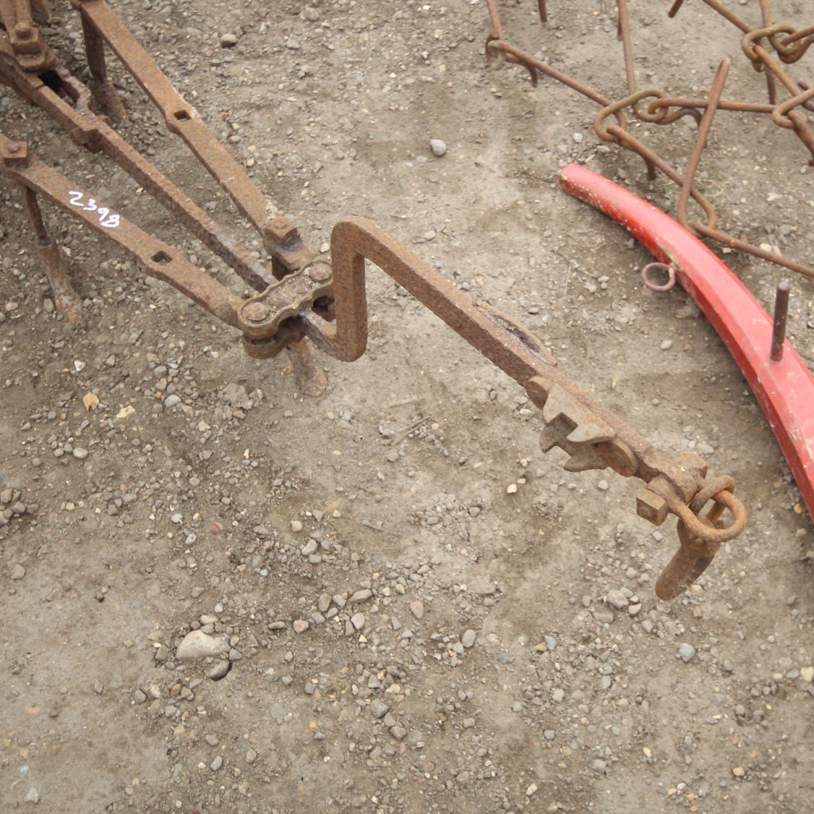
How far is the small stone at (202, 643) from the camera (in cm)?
273.6
